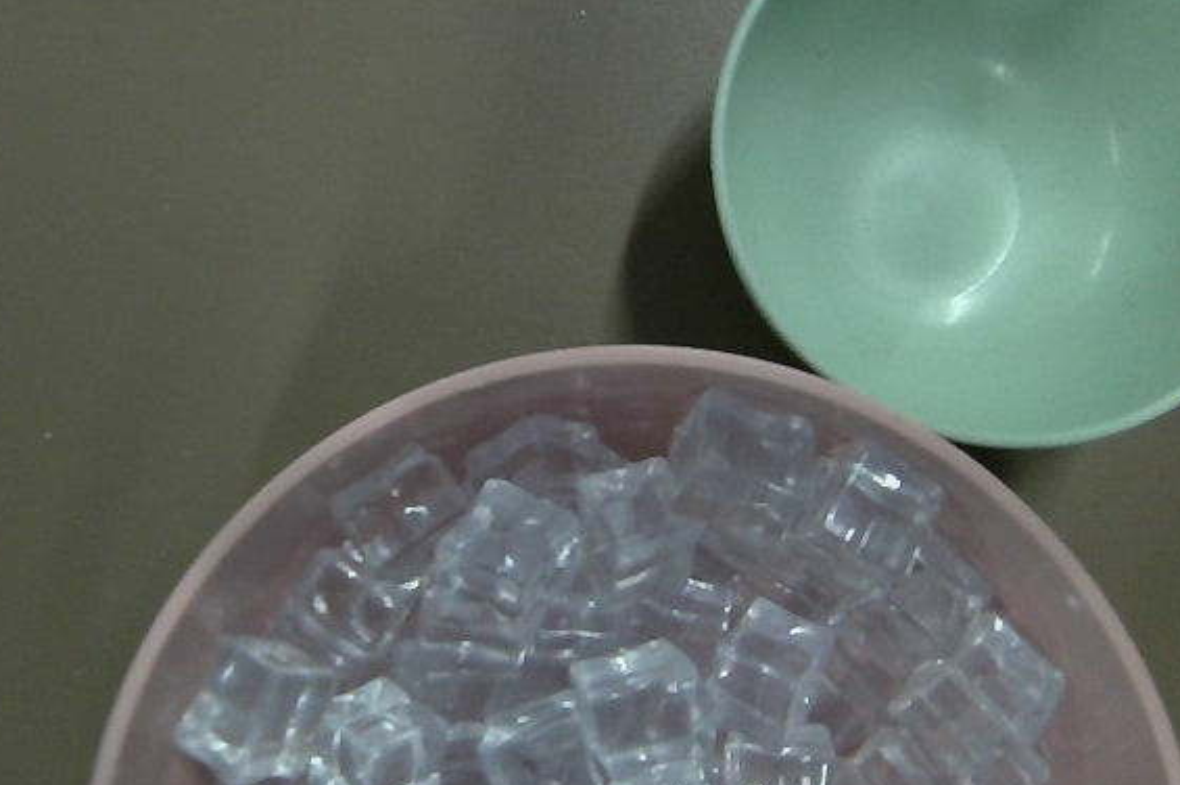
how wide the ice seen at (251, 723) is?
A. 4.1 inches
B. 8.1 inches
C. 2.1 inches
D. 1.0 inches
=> D. 1.0 inches
